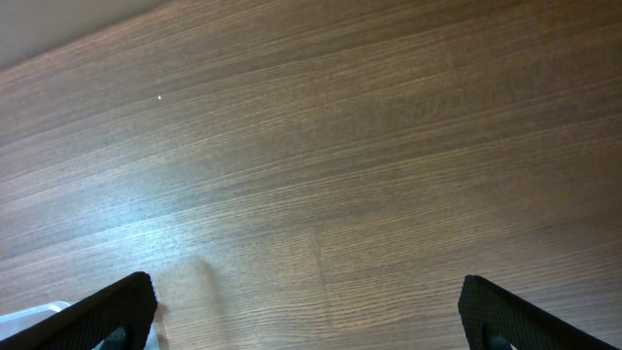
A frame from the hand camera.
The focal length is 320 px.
Q1. How far is the surface at (205, 213) from me, looking through this camera? Use cm. A rough figure will do. Write numbers in words.
A1. thirty-three centimetres

Q2. Which has the larger distance to the camera, the surface at (19, 266) or the surface at (545, 221)?
A2. the surface at (19, 266)

Q3. Depth estimate for the surface at (387, 306), please. Use cm. A rough figure will do. Write numbers in words.
A3. twenty-nine centimetres

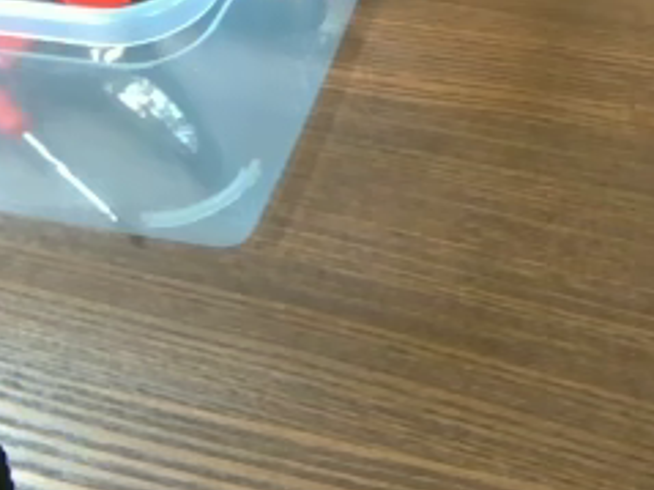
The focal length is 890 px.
Q4. How far is the surface at (589, 88) from me, looking through this camera? Use cm. A rough figure will do. Write numbers in words.
A4. twenty-nine centimetres

Q5. Which has the larger distance to the camera, the surface at (589, 80) or the surface at (86, 431)?
A5. the surface at (589, 80)

Q6. Depth estimate for the surface at (17, 228), please. Use cm. A rough figure will do. Write numbers in words.
A6. twenty-eight centimetres

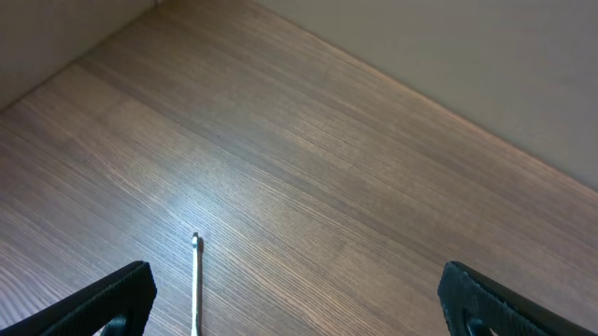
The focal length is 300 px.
Q7. How far is the surface at (35, 207) from me, looking through this camera? Use cm. A rough figure will do. Write numbers in words.
A7. thirty-five centimetres

Q8. Which has the larger distance to the camera, the surface at (33, 86) or the surface at (90, 308)?
A8. the surface at (33, 86)

Q9. Depth estimate for the surface at (146, 182), please. Use cm. A rough figure will do. Write numbers in words.
A9. thirty-eight centimetres

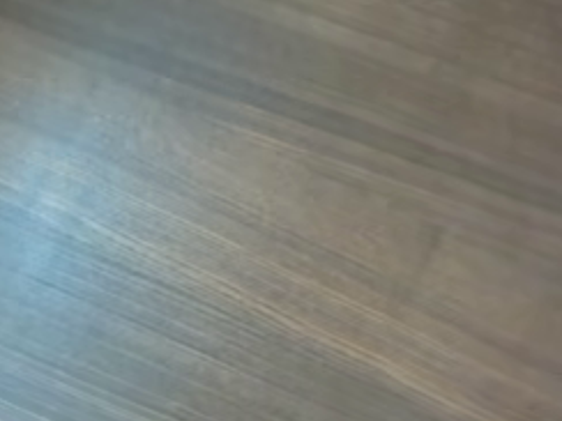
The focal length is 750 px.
Q10. How far is the surface at (28, 314) from me, looking through this camera? Use cm. A rough figure will do. Write numbers in words.
A10. forty-four centimetres

Q11. Depth estimate for the surface at (401, 171), please. Use cm. A rough figure will do. Write numbers in words.
A11. forty-eight centimetres

